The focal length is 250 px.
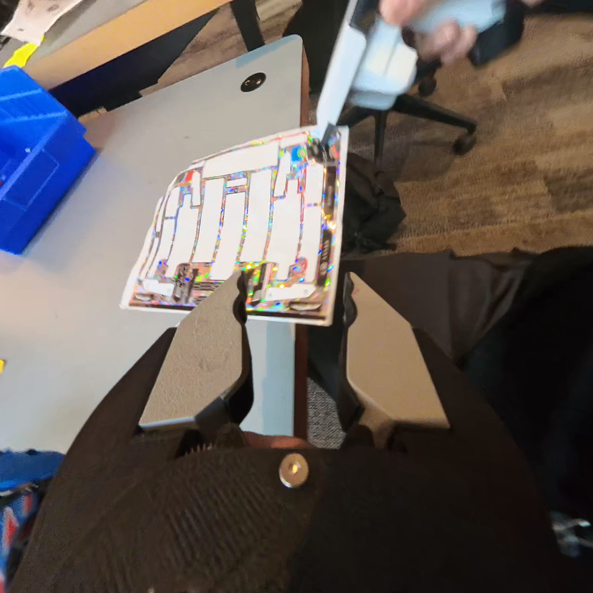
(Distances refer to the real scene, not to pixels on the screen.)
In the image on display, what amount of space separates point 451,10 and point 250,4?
1382mm

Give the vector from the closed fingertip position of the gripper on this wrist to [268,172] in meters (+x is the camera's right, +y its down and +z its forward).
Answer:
(-0.024, -0.091, 0.062)

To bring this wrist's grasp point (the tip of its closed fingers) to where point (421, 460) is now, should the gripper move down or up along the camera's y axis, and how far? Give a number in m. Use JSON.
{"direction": "down", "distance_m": 0.051}

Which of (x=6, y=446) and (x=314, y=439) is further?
(x=314, y=439)

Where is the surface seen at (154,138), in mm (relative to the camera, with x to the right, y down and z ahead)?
(-192, -214, 336)

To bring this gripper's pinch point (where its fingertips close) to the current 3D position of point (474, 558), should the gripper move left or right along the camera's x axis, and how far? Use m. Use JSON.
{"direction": "right", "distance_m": 0.029}

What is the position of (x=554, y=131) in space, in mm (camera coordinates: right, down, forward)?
(903, -579, 872)

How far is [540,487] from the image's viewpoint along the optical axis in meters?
0.123

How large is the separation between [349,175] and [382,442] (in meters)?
0.692

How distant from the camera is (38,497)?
0.157 m

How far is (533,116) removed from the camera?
0.917 metres

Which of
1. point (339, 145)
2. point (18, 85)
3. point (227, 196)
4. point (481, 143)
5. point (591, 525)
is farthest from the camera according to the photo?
point (481, 143)

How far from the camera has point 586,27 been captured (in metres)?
0.982

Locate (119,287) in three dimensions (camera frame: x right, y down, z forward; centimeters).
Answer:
(-17.6, -0.9, 24.7)

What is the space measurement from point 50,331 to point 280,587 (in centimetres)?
33.2

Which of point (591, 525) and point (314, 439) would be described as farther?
point (314, 439)

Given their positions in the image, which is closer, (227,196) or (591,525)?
(591,525)

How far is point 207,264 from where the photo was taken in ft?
0.696

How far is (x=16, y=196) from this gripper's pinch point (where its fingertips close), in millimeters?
388

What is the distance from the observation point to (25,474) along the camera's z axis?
15.7cm

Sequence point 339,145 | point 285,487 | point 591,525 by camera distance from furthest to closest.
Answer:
point 339,145
point 591,525
point 285,487

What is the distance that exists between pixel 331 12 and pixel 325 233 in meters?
0.936

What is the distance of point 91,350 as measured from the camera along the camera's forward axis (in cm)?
22.7

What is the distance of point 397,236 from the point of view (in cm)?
91.7

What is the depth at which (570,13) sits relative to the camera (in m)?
0.171

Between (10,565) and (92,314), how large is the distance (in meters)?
0.175

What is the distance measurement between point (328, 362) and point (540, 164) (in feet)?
3.640
